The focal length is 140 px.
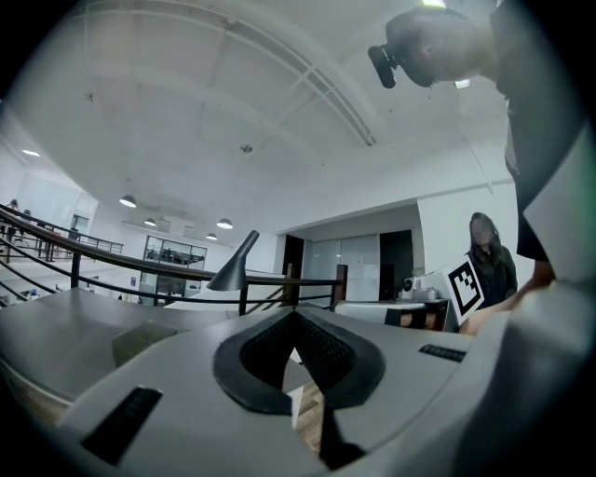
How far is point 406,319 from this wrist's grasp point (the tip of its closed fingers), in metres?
0.111

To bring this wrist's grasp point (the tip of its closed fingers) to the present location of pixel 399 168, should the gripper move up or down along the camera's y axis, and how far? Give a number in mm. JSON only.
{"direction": "up", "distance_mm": 1167}

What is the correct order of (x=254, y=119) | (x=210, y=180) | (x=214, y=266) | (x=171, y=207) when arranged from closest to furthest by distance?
(x=254, y=119) → (x=210, y=180) → (x=171, y=207) → (x=214, y=266)

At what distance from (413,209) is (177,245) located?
30.129 feet

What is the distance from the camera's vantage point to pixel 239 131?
7.590 feet

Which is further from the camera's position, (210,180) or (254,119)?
(210,180)

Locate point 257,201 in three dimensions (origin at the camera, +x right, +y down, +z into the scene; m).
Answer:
(-1.389, -1.412, 5.001)

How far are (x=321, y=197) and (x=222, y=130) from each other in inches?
99.72

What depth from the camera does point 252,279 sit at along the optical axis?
1240 millimetres

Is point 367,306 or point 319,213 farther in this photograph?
point 319,213

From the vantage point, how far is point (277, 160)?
10.228 feet

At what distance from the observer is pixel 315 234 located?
5.096 meters

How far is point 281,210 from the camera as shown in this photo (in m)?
3.876

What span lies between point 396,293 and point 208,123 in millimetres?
5769

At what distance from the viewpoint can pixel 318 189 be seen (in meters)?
2.972

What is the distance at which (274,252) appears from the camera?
4377mm

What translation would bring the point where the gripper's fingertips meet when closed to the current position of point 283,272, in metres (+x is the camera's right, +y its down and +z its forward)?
(-0.392, 1.034, 4.475)

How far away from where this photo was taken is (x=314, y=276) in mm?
5064

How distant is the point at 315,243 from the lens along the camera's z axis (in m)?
5.410

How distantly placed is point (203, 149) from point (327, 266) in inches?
197.05

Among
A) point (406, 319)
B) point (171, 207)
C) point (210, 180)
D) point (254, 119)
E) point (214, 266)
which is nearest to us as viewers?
point (406, 319)

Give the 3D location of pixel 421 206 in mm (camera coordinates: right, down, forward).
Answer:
(1692, -450, 1486)

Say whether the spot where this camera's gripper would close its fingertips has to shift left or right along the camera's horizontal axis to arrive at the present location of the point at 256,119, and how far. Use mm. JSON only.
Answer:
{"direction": "left", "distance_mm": 700}

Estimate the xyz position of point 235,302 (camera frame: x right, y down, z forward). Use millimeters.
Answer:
(-527, 551, 1125)

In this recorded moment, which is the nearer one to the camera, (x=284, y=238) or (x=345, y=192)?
(x=345, y=192)

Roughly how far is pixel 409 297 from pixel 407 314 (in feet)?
0.201

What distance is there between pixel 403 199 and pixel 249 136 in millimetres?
3037
